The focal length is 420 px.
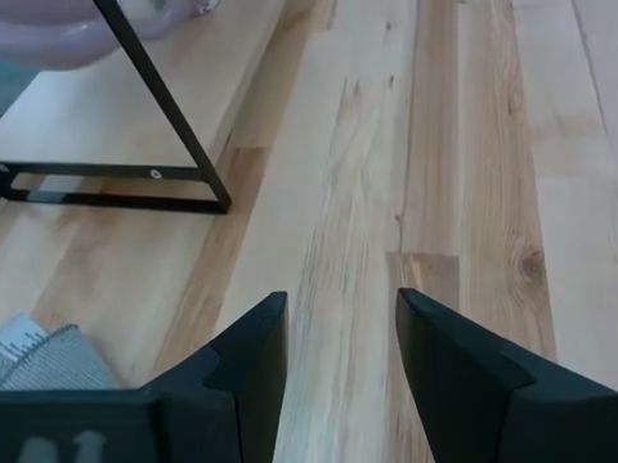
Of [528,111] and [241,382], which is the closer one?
[241,382]

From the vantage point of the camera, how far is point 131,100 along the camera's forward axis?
300mm

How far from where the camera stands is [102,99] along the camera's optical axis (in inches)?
12.15

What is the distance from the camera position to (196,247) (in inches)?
10.71

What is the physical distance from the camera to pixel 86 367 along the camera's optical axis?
0.702 ft

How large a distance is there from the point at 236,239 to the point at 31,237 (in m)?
0.164

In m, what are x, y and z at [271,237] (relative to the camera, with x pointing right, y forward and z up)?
(-0.024, 0.266, -0.004)

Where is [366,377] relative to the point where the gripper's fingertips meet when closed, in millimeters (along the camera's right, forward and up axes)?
(20, 97, -52)

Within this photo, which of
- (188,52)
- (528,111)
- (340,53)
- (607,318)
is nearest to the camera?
(607,318)

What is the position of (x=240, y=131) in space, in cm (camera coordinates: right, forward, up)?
(-5.4, 32.9, 7.9)

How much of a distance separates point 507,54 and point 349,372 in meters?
0.271

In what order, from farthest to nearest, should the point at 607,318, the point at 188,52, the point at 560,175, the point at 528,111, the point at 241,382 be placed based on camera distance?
1. the point at 188,52
2. the point at 528,111
3. the point at 560,175
4. the point at 607,318
5. the point at 241,382

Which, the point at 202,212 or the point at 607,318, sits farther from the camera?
the point at 202,212

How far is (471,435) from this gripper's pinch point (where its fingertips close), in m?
0.047

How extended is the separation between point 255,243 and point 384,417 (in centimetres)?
12.7

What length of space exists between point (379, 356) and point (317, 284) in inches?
2.11

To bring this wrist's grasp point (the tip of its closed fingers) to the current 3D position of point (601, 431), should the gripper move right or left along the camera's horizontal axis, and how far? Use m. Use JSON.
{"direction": "right", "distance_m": 0.021}

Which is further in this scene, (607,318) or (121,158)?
(121,158)

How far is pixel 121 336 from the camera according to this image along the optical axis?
0.801 ft

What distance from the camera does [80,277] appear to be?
276 mm

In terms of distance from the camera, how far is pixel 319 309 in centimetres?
23.2

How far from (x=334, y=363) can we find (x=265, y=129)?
191 mm

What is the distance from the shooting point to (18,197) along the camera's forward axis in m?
0.331

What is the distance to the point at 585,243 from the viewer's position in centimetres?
22.5

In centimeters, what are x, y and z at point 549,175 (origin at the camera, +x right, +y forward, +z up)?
(14.5, 25.3, 3.4)

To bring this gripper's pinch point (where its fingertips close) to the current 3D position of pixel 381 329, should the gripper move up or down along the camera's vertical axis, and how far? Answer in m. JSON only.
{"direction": "down", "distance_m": 0.031}
